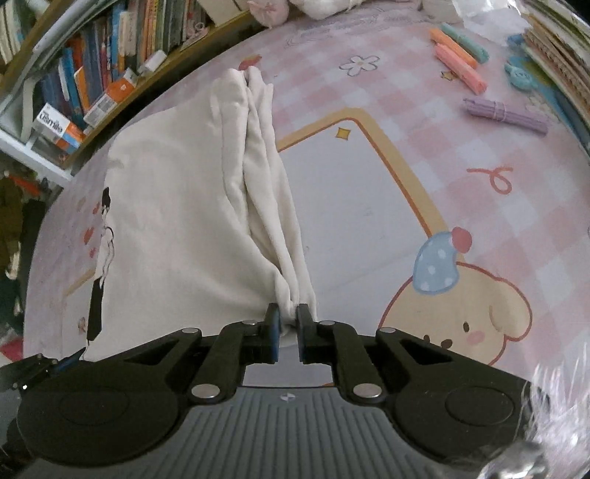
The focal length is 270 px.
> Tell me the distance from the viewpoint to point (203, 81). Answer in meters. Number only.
0.364
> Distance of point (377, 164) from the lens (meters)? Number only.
0.187
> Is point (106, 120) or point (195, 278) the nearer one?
point (195, 278)
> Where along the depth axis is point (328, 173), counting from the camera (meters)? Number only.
0.202
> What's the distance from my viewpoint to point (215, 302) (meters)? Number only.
0.168
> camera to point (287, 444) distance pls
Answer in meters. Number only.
0.041
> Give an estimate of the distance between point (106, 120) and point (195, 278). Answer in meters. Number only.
0.511
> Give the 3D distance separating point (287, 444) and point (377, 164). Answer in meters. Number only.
0.187
